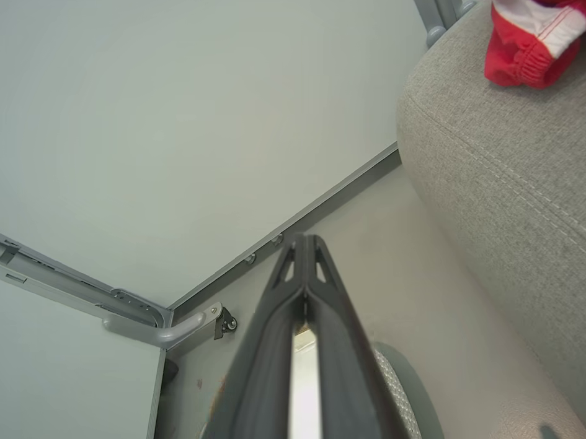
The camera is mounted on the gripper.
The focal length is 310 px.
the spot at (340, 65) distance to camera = 566 millimetres
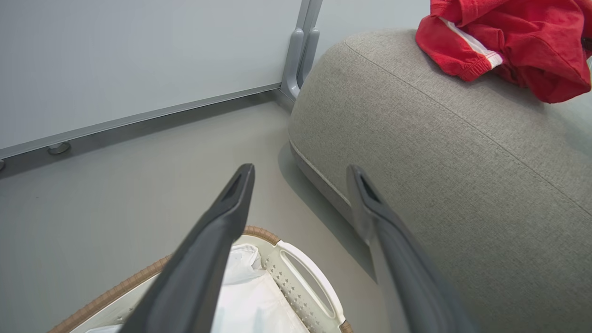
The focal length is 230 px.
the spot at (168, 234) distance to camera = 410 millimetres
